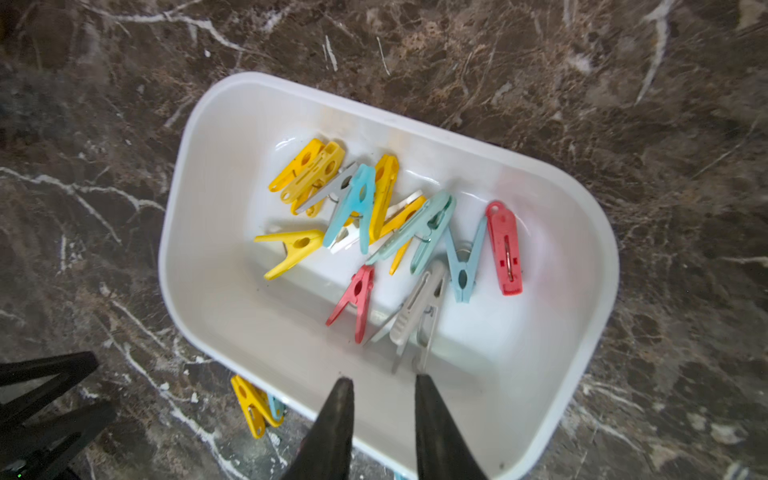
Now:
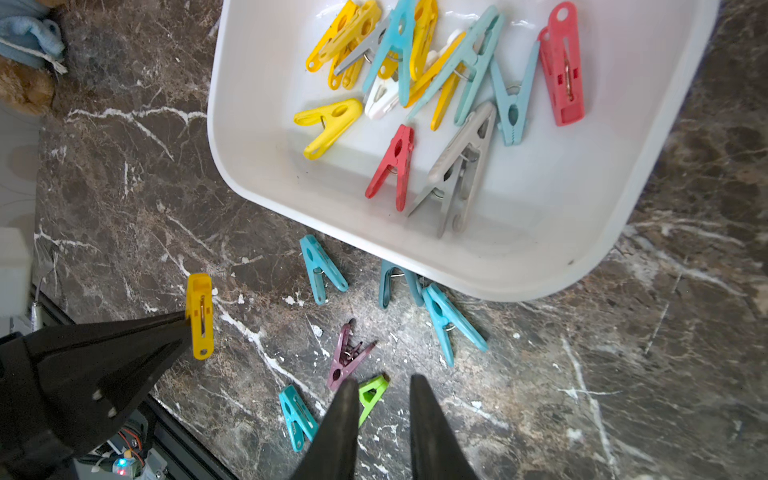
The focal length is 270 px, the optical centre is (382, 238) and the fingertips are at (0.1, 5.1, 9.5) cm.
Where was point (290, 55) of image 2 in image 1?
[252, 172]
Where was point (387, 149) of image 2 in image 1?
[348, 286]
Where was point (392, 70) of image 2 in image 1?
[354, 218]
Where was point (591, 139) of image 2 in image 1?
[528, 313]
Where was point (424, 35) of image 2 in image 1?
[383, 198]
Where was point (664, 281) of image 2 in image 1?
[584, 432]
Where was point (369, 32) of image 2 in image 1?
[332, 174]
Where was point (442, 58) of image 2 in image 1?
[401, 213]
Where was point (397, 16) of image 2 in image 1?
[358, 186]
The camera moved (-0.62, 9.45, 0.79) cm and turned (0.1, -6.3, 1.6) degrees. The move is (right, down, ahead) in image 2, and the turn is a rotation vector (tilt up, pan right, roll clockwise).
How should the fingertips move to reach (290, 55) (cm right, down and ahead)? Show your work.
Match in image 1: (252, 172)
Lens distortion: small
With the camera's turn undone = (252, 172) rotated by (-0.1, 6.3, -1.6) degrees = (285, 179)
Parallax in y = 179 - 55 = 124 px
Pixels from centre = 179 - 238 = -59 px
Depth = (focal length × move down - pixels from centre × move ahead) / parallax = (270 × 9.45 - (-59) × 0.79) / 124 = (2551.5 - (-46.61)) / 124 = 2598.11 / 124 = 21.0 cm
Right of the camera ≈ -7.2 cm
Down from the camera ≈ -13.4 cm
Offset = (right, down, depth) - fingertips = (-7.2, -13.4, 21.0) - (0.1, 5.1, 9.5) = (-7.3, -18.5, 11.5) cm
Would closing now pinch that exact spot? no
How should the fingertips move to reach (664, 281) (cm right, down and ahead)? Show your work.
Match in image 1: (584, 432)
Lens distortion: small
With the camera's turn undone = (584, 432) rotated by (-0.1, 6.3, -1.6) degrees = (641, 445)
Parallax in y = 445 - 281 = 164 px
Pixels from centre = 445 - 238 = 207 px
Depth = (focal length × move down - pixels from centre × move ahead) / parallax = (270 × 9.45 - 207 × 0.79) / 164 = (2551.5 - 163.53) / 164 = 2387.97 / 164 = 14.6 cm
Right of the camera = (x - centre x) × depth / focal length = (664 - 382) × 14.6 / 270 = 15.2 cm
Down from the camera = (y - centre y) × depth / focal length = (281 - 238) × 14.6 / 270 = 2.3 cm
Offset = (right, down, depth) - fingertips = (15.2, 2.3, 14.6) - (0.1, 5.1, 9.5) = (15.1, -2.8, 5.1) cm
Would closing now pinch that exact spot? no
